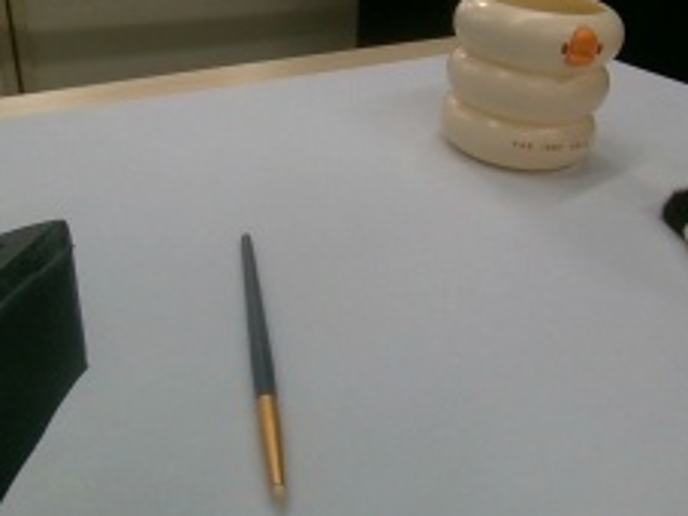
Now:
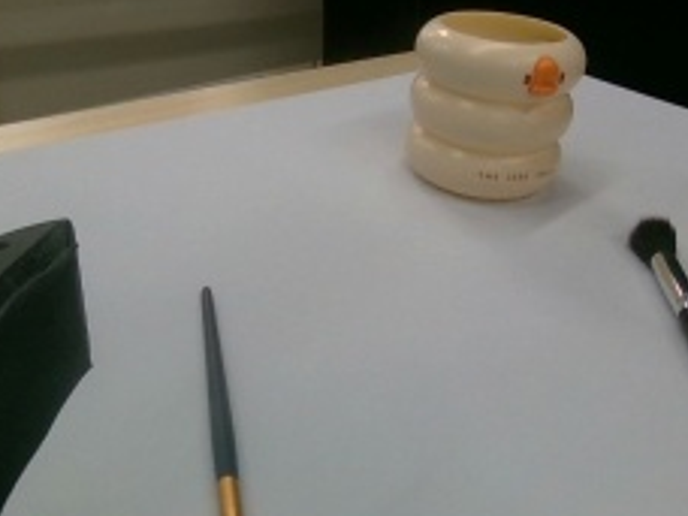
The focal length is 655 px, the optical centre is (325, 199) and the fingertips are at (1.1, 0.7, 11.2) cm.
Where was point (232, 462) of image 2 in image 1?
[271, 384]
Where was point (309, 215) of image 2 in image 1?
[344, 178]
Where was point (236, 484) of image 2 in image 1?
[275, 402]
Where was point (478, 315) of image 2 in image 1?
[511, 274]
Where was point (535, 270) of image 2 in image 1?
[569, 238]
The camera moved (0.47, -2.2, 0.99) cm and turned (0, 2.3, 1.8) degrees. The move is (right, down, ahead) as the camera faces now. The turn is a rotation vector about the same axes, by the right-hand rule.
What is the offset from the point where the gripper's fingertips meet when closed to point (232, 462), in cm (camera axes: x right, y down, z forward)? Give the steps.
Match in image 1: (271, 384)
Lens distortion: small
With the camera's turn undone = (271, 384) rotated by (0, -2.3, -1.8) degrees = (250, 387)
Shift in y = 387 - 462 = -75 px
Pixels from centre = 387 - 199 = 188 px
Depth = (focal length · move down - pixels from centre · move ahead) / shift = (655 · (-2.2) - 188 · 0.99) / (-75) = (-1441 - 186.12) / (-75) = -1627.12 / (-75) = 21.7 cm
Right of the camera = (x - centre x) · depth / focal length = (232 - 325) · 21.7 / 655 = -3.1 cm
Down from the camera = (y - centre y) · depth / focal length = (462 - 199) · 21.7 / 655 = 8.7 cm
Offset = (right, down, depth) - fingertips = (-3.1, 8.7, 21.7) - (1.1, 0.7, 11.2) = (-4.2, 8.0, 10.5) cm
Would closing now pinch that exact spot? no
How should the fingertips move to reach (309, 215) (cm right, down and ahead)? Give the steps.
Match in image 1: (344, 178)
Lens distortion: small
With the camera's turn undone = (344, 178) rotated by (0, -2.3, -1.8) degrees = (317, 178)
Shift in y = 178 - 215 = -37 px
Pixels from centre = 178 - 199 = -21 px
Depth = (focal length · move down - pixels from centre · move ahead) / shift = (655 · (-2.2) - (-21) · 0.99) / (-37) = (-1441 - (-20.79)) / (-37) = -1420.21 / (-37) = 38.4 cm
Right of the camera = (x - centre x) · depth / focal length = (309 - 325) · 38.4 / 655 = -0.9 cm
Down from the camera = (y - centre y) · depth / focal length = (215 - 199) · 38.4 / 655 = 0.9 cm
Offset = (right, down, depth) - fingertips = (-0.9, 0.9, 38.4) - (1.1, 0.7, 11.2) = (-2.0, 0.2, 27.2) cm
Would closing now pinch that exact spot? no
